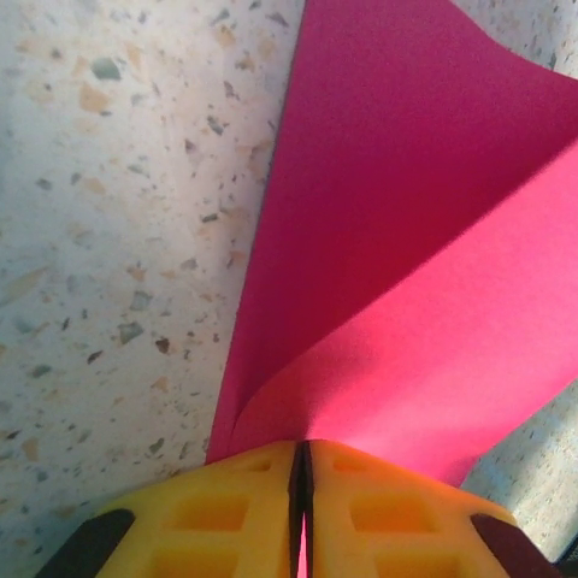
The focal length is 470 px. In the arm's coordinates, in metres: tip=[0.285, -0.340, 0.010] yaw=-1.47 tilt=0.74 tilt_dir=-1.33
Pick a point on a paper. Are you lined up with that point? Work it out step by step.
Paper: at (469, 231)
Going straight down, the gripper lands at: (297, 458)
Gap right in the picture ≈ 0.049 m
Gap up in the picture ≈ 0.038 m
Picture right, in the arm's axes = (cos(yaw), sin(yaw)) = (cos(-1.47), sin(-1.47)) = (0.101, -0.995)
Picture up, in the arm's axes = (-sin(yaw), cos(yaw)) = (0.995, 0.101)
Move = gap right × picture right + gap up × picture up = 0.049 × (0.101, -0.995) + 0.038 × (0.995, 0.101) = (0.043, -0.045) m
Goal = tip + move = (0.285, -0.340) + (0.043, -0.045) = (0.328, -0.385) m
Length of the move = √(0.043² + (-0.045)²) = 0.062 m
Lined up (within 0.02 m)? 0.062 ≥ 0.02, so no
